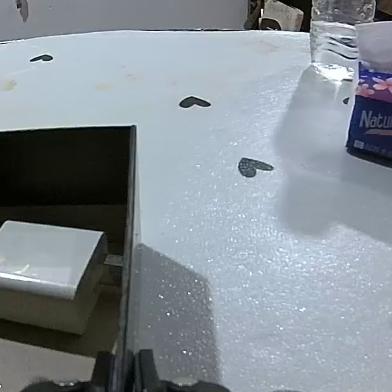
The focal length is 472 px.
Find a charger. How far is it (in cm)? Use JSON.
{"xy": [42, 275], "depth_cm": 19.2}
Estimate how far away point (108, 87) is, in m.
0.430
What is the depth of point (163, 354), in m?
0.195
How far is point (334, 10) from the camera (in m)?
0.402
